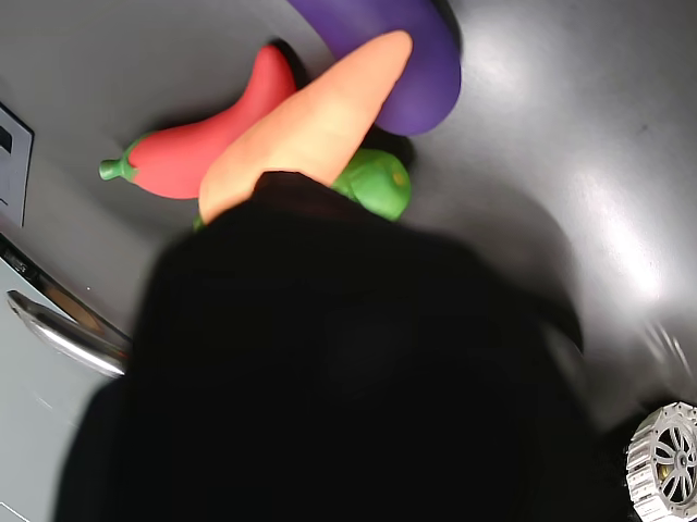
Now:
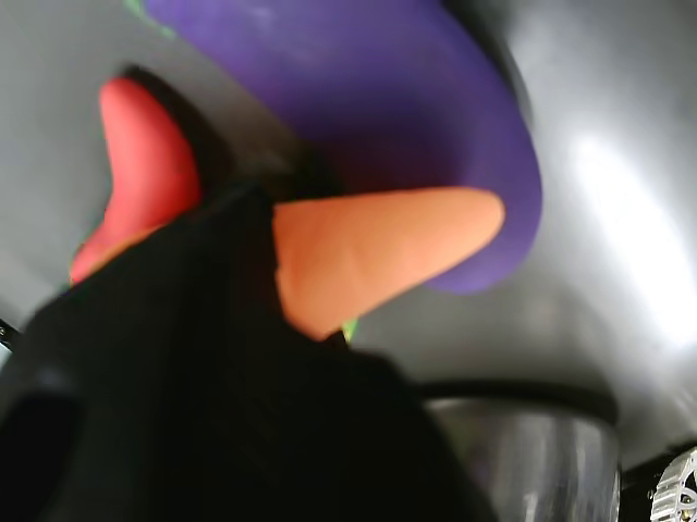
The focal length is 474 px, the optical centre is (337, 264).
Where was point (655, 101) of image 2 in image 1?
[547, 19]
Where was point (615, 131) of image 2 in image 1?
[522, 41]
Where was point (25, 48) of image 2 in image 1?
out of view
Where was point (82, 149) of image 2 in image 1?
[161, 59]
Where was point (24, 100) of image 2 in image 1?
[122, 22]
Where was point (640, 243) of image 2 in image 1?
[561, 133]
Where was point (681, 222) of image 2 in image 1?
[591, 116]
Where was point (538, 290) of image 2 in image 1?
[488, 176]
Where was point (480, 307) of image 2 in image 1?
[445, 192]
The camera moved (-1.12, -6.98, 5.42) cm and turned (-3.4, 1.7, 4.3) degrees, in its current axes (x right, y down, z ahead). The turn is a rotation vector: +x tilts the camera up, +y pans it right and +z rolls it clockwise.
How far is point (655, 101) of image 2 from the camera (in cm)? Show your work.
Same point in image 1: (547, 19)
Lens distortion: too large to triangulate
Depth ~ 9.1 cm
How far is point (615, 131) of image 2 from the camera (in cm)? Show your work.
Same point in image 1: (522, 41)
Lens distortion: too large to triangulate
Depth ~ 10.3 cm
